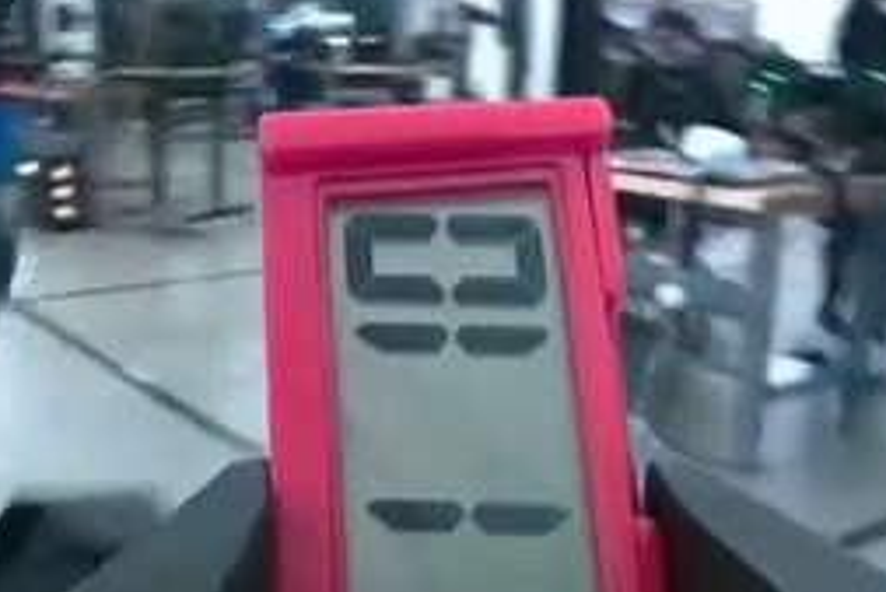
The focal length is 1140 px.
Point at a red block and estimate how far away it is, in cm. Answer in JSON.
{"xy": [460, 453], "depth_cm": 10.1}
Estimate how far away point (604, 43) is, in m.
4.142
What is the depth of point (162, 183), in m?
5.737
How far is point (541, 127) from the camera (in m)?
0.107
